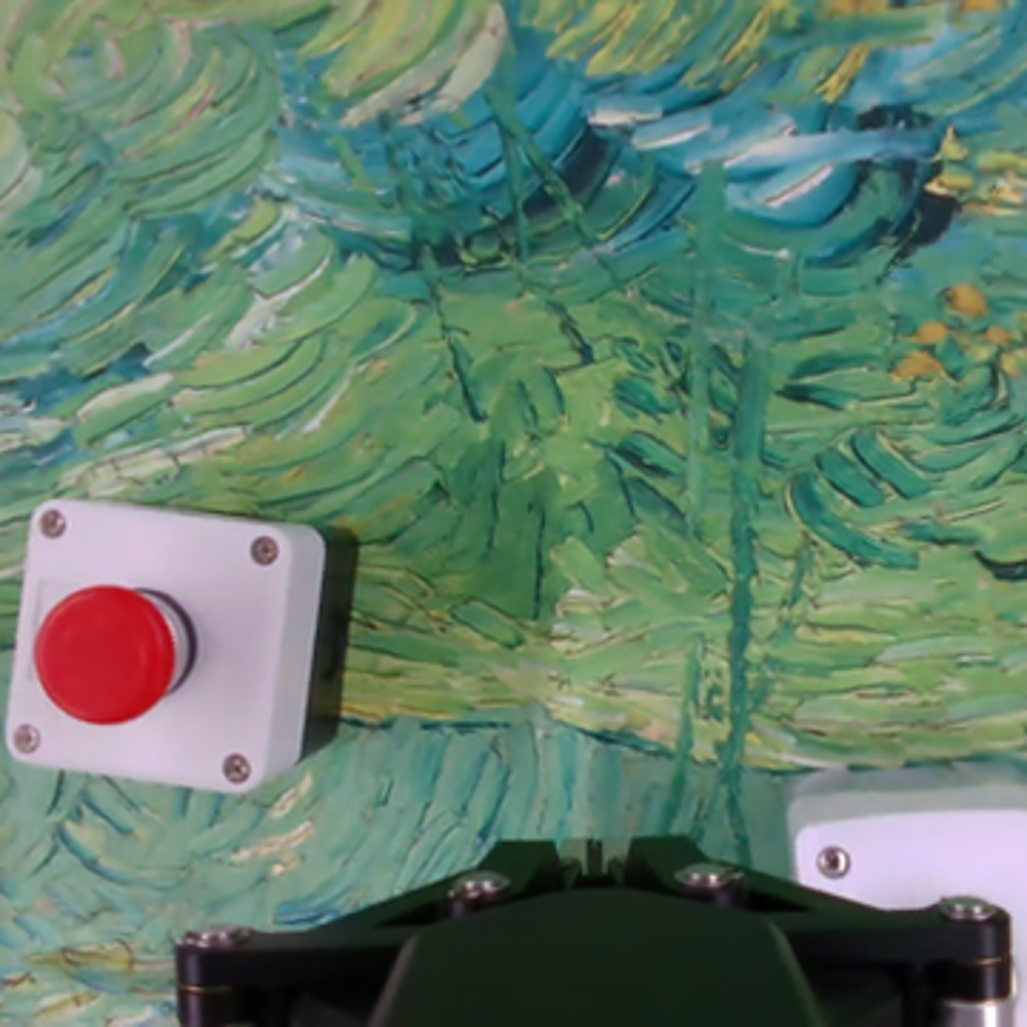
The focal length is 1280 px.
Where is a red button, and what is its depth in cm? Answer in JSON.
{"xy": [112, 651], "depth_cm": 32.4}
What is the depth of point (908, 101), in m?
0.395
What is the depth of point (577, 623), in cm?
40.5
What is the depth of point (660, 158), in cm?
40.3
